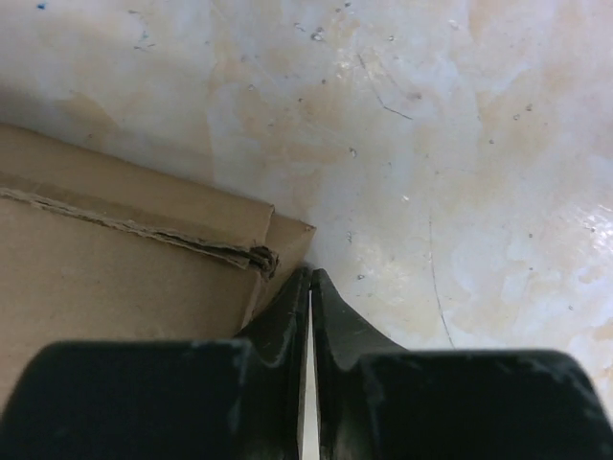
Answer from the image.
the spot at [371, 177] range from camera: 14 centimeters.
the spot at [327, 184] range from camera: 14 centimeters.
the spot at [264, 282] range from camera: 13 centimeters.
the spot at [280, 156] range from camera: 14 centimeters.
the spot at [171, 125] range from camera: 14 centimeters.
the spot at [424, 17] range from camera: 13 centimeters.
